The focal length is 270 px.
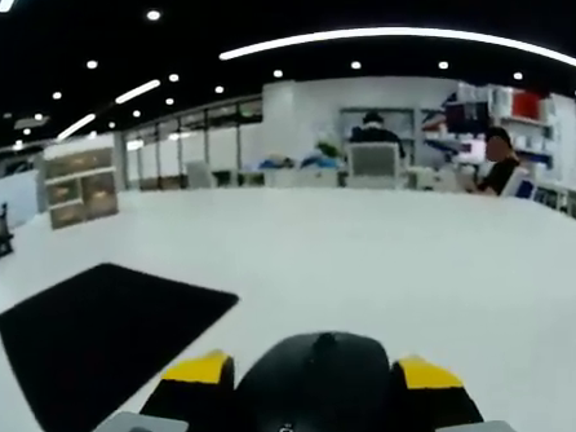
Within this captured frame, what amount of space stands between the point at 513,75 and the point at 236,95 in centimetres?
556.6

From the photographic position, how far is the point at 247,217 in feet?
1.865

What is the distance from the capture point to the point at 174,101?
5635 mm

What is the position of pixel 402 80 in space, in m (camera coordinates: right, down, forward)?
(2.076, -2.603, 4.401)

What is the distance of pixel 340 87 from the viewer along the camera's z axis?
4866 mm

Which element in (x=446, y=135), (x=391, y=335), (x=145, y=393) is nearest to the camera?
(x=145, y=393)

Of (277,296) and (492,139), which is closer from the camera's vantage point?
(277,296)

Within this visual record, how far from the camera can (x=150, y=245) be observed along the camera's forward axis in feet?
1.359

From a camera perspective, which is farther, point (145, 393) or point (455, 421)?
point (145, 393)

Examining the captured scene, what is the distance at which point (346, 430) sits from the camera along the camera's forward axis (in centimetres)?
6.1

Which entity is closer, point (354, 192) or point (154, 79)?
point (354, 192)

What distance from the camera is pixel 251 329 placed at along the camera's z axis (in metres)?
0.192

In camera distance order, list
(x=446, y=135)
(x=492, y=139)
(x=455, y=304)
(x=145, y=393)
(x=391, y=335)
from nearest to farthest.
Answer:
(x=145, y=393)
(x=391, y=335)
(x=455, y=304)
(x=492, y=139)
(x=446, y=135)

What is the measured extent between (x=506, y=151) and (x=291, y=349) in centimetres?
206.3

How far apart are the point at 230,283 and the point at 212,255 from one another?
0.099 metres

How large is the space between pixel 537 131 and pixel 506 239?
17.278 feet

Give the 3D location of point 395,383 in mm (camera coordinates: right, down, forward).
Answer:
(39, 63, 83)

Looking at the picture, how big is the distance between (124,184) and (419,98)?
23.413 feet

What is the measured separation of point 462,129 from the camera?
2243 millimetres

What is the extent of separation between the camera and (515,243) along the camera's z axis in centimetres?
31.8

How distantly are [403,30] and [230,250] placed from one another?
11.499 feet

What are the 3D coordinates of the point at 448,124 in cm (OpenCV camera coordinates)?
(166.6, -100.2, 242.2)

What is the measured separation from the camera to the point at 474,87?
345.5 centimetres
